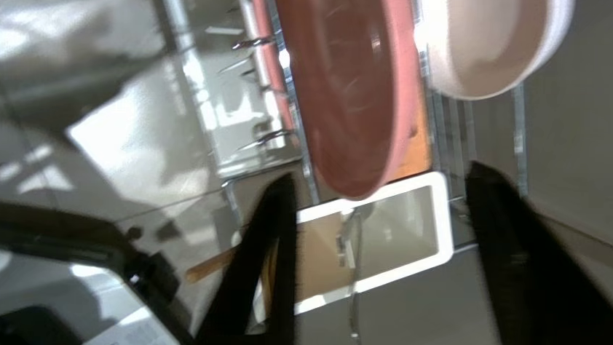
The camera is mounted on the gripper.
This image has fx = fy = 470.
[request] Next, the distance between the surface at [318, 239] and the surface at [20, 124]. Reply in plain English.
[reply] The estimated distance from the surface at [20, 124] to the surface at [318, 239] is 66.8cm.
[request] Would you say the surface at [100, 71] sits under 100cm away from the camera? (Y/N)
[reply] Y.
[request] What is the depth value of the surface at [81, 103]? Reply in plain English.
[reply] From the viewpoint of this photo, the surface at [81, 103] is 81.4cm away.
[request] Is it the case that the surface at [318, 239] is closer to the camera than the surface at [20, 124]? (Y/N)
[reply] Y.
